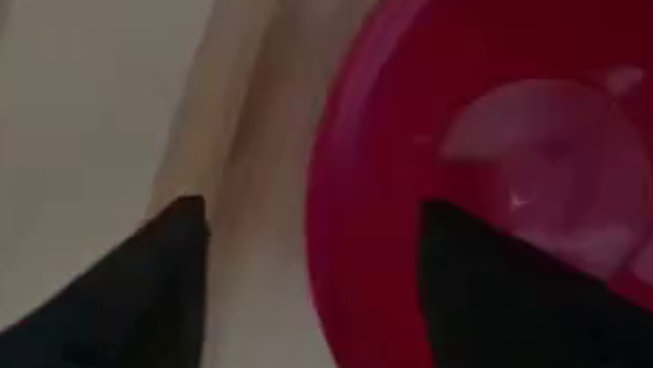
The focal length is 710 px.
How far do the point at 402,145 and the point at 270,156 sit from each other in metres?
0.046

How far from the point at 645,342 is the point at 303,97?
4.19 inches

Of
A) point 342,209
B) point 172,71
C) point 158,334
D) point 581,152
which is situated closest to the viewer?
point 158,334

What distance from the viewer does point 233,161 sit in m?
0.162

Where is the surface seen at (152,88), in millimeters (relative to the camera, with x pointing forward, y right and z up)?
(156, -39, 21)

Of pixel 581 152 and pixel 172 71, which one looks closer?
pixel 581 152

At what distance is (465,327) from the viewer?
0.091 metres

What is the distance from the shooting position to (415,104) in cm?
12.4

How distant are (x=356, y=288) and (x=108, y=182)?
7.0 cm

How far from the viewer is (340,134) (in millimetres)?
107

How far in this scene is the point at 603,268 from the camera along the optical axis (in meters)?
0.137

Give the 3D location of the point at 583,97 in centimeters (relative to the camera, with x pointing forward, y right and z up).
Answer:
(13.3, 4.7, 1.6)

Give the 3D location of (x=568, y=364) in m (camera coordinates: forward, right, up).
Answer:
(0.070, 0.022, -0.016)

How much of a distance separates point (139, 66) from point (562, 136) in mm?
89

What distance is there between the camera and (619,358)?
66 mm

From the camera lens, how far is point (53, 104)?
152mm

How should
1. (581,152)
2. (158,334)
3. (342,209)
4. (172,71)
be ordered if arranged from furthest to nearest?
(172,71), (581,152), (342,209), (158,334)

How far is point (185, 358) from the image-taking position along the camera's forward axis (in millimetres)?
85

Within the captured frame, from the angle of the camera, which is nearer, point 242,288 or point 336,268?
point 336,268

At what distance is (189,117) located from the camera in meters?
0.158

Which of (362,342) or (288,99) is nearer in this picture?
(362,342)

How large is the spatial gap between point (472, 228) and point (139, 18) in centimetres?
9.3

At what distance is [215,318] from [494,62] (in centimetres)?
8.6
